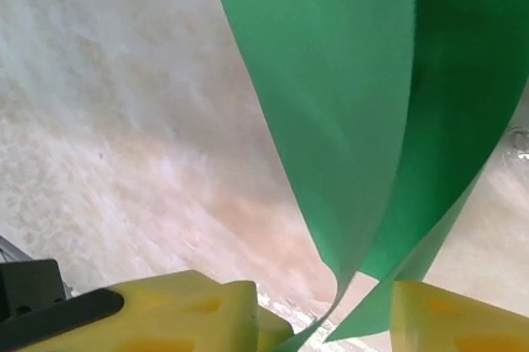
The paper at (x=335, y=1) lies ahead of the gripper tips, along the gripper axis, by 0.050 metres.
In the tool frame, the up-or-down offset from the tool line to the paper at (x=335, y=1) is 0.046 metres up.
